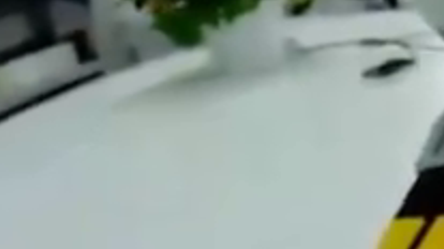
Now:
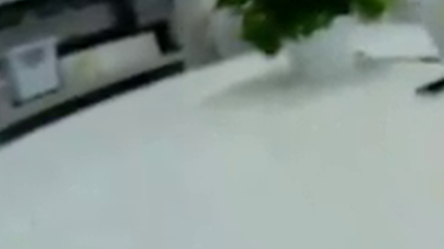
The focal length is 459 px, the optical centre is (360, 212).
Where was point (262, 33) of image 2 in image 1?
[182, 21]
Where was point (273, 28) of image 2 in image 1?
[193, 15]
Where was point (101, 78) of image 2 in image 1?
[18, 94]
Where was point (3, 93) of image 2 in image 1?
out of view
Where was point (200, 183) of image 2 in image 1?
[99, 209]
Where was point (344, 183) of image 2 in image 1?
[293, 196]
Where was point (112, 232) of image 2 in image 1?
out of view
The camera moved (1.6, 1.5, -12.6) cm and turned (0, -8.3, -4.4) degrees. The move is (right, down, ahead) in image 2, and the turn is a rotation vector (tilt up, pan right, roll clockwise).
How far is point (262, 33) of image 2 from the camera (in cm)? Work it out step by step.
In image 1: (182, 21)
Lens distortion: too large to triangulate
Depth ≈ 82.9 cm
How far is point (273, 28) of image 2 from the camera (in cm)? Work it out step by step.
In image 1: (193, 15)
Lens distortion: too large to triangulate
Depth ≈ 82.2 cm
